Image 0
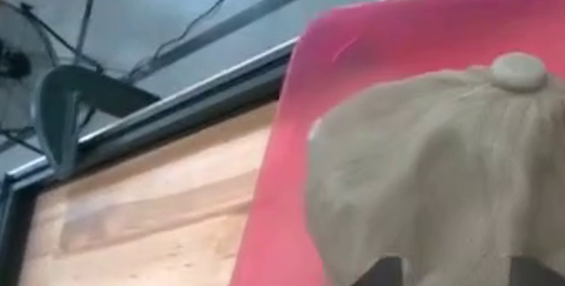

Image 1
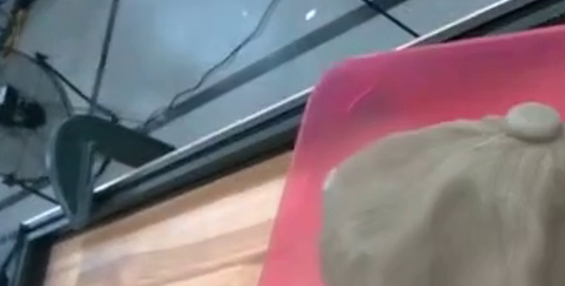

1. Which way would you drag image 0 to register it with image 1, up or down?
down
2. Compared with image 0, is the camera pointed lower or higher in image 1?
higher
